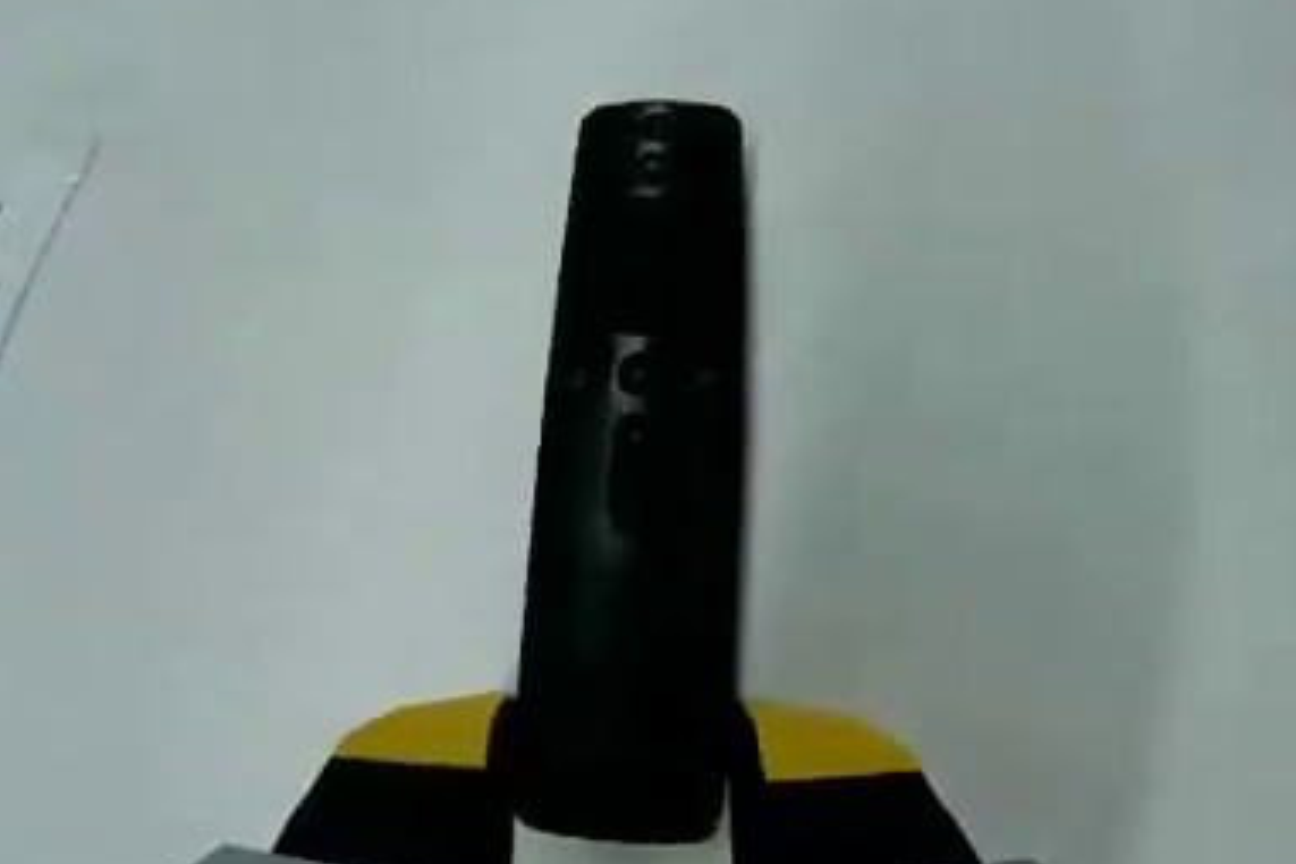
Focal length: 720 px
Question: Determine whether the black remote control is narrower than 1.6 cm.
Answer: no

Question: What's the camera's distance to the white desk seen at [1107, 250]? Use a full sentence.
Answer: From the lens, the white desk is about 16.2 cm away.

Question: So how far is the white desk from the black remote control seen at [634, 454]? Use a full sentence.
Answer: The white desk and the black remote control sit about 14.0 cm from each other.

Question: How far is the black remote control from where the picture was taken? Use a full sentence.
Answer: The camera is separated from the black remote control by 12.2 cm.

